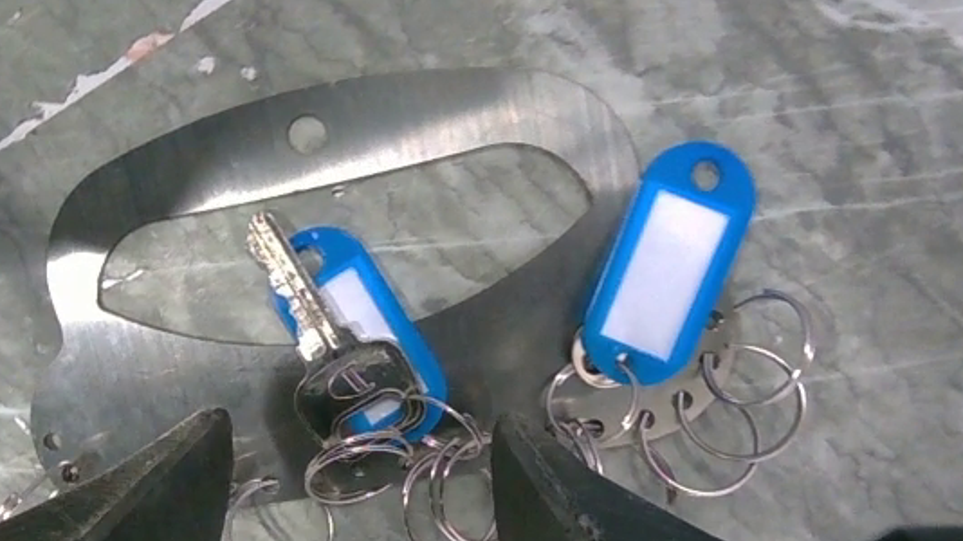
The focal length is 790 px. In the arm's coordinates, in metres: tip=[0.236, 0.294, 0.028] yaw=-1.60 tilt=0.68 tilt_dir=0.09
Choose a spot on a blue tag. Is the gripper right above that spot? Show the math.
Blue tag: at (666, 271)
Spot straight below the gripper: (371, 407)
Error right in the picture ≈ 0.058 m
Error up in the picture ≈ 0.029 m
Picture right, in the arm's axes = (cos(yaw), sin(yaw)) = (cos(-1.60), sin(-1.60)) = (-0.029, -1.000)
Picture up, in the arm's axes = (-sin(yaw), cos(yaw)) = (1.000, -0.029)
Move = error right × picture right + error up × picture up = 0.058 × (-0.029, -1.000) + 0.029 × (1.000, -0.029) = (0.027, -0.059) m
New position = tip + move = (0.236, 0.294) + (0.027, -0.059) = (0.263, 0.235) m
Distance to move = √(0.027² + (-0.059)²) = 0.065 m
Lined up (within 0.02 m)? 0.065 ≥ 0.02, so no
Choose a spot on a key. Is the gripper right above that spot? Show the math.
Key: at (357, 375)
Spot straight below the gripper: (371, 407)
Error right in the picture ≈ -0.002 m
Error up in the picture ≈ 0.006 m
Picture right, in the arm's axes = (cos(yaw), sin(yaw)) = (cos(-1.60), sin(-1.60)) = (-0.029, -1.000)
Picture up, in the arm's axes = (-sin(yaw), cos(yaw)) = (1.000, -0.029)
Move = error right × picture right + error up × picture up = -0.002 × (-0.029, -1.000) + 0.006 × (1.000, -0.029) = (0.006, 0.002) m
New position = tip + move = (0.236, 0.294) + (0.006, 0.002) = (0.242, 0.296) m
Distance to move = √(0.006² + 0.002²) = 0.006 m
Lined up (within 0.02 m)? 0.006 < 0.02, so yes
